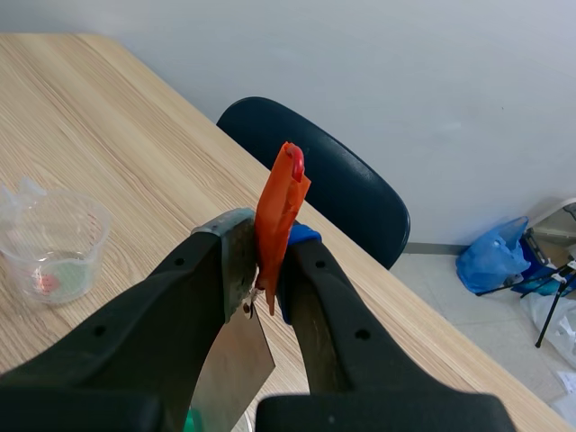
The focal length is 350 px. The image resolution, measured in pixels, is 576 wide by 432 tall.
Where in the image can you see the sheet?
(232, 360)

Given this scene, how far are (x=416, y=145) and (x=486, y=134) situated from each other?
0.954 feet

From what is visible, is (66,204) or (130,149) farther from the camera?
(130,149)

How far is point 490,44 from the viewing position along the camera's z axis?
1042 millimetres

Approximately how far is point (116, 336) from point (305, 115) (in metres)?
1.072

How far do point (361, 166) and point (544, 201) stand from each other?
1630mm

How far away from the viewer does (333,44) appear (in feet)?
3.062

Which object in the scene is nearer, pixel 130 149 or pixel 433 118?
pixel 130 149

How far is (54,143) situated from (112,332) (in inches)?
22.26

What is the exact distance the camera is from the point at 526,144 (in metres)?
1.427

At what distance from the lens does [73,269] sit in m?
0.338

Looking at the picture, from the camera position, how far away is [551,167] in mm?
1585

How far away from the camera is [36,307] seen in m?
0.351

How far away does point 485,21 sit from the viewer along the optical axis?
3.227 feet

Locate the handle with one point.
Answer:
(281, 211)

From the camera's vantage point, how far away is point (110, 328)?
6.3 cm

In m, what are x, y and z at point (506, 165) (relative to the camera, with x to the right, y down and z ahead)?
(0.911, -0.208, 1.495)

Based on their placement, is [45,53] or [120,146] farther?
[45,53]

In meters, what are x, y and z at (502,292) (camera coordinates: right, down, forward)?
(1.169, 0.438, 1.949)
